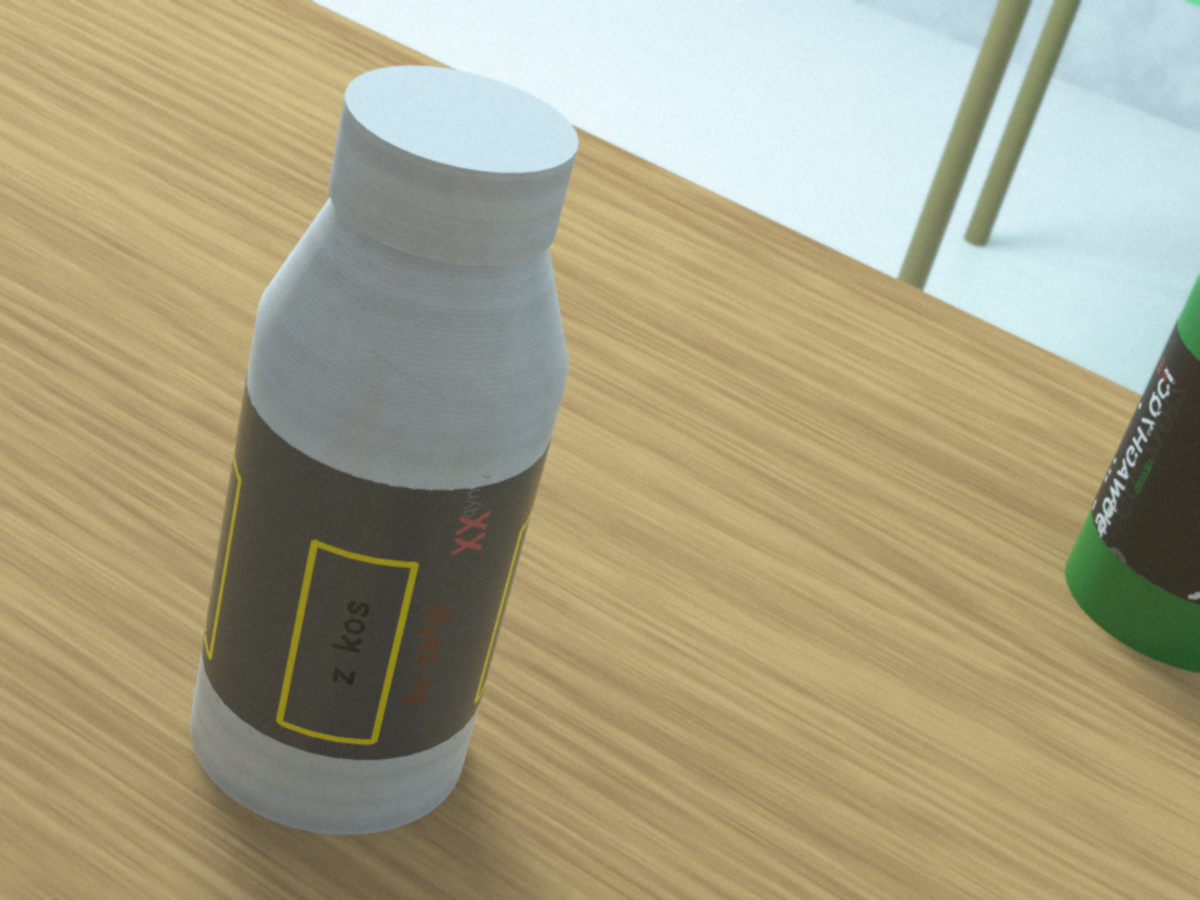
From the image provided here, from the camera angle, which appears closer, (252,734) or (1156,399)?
(252,734)

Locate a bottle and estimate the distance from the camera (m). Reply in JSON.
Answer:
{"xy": [387, 457], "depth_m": 0.244}

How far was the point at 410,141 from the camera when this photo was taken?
0.232 meters

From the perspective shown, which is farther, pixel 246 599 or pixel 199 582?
pixel 199 582

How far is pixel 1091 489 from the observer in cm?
42.0

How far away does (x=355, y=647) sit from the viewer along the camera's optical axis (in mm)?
261

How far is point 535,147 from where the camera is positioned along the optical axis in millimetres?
240

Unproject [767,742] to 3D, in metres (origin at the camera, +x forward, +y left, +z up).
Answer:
(0.321, -0.028, -0.049)

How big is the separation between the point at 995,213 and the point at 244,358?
72.85 inches

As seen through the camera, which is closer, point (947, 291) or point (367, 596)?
point (367, 596)

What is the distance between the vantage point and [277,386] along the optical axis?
24.8cm

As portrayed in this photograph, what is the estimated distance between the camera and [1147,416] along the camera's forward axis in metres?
0.362

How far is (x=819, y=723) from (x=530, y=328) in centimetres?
11.3

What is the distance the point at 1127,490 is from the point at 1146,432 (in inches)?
0.48

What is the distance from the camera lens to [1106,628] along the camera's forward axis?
37.4 cm

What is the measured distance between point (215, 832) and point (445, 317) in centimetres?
8.8

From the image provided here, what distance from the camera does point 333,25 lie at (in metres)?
0.538

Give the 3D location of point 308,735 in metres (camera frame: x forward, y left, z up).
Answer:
(0.270, 0.041, -0.040)
